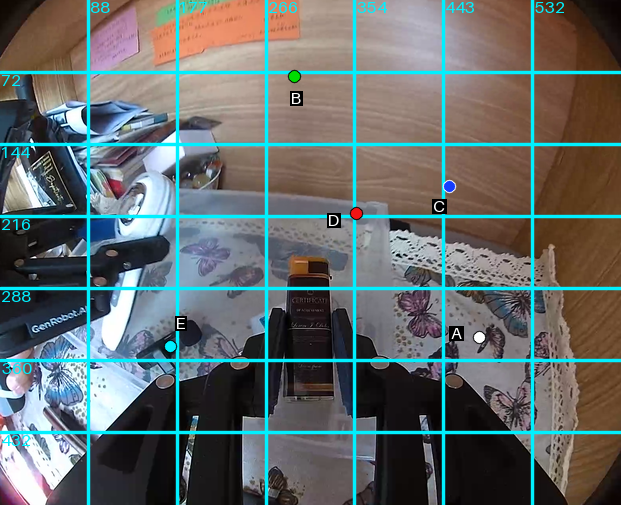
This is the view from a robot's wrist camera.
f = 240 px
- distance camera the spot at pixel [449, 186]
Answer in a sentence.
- Along the camera's viewing axis, the spot at pixel [449, 186] is 0.254 m out.
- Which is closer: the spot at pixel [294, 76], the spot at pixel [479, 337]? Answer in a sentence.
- Between the spot at pixel [294, 76] and the spot at pixel [479, 337], the one that comes first in depth is the spot at pixel [479, 337].
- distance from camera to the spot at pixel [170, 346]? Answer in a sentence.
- Measured from the camera, the spot at pixel [170, 346] is 0.156 m away.
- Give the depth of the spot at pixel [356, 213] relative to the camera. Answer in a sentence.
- The range from the camera to the spot at pixel [356, 213] is 0.186 m.
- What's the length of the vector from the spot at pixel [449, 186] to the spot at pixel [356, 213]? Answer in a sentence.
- The actual distance between the spot at pixel [449, 186] and the spot at pixel [356, 213] is close to 0.158 m.
